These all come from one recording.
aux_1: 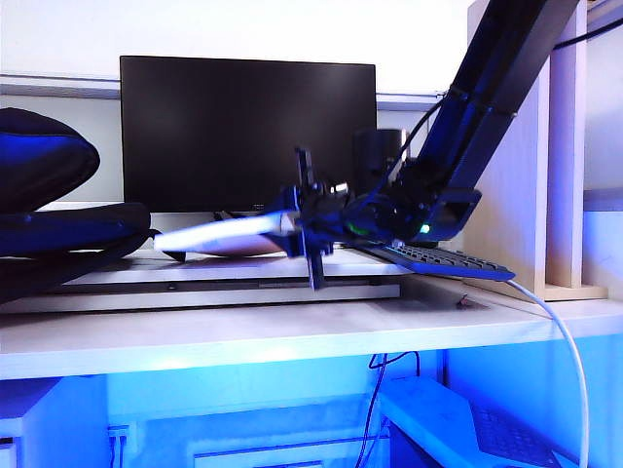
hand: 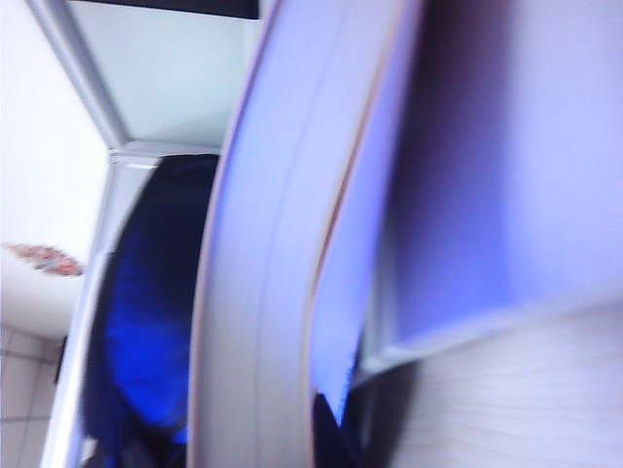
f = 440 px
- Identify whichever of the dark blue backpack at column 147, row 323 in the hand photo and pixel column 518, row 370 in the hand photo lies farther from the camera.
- The dark blue backpack at column 147, row 323 in the hand photo.
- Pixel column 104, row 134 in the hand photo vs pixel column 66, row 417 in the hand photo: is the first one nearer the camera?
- Nope.
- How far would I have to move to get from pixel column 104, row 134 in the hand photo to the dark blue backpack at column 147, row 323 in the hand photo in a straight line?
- Roughly 56.9 centimetres.
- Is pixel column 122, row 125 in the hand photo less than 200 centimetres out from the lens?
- Yep.
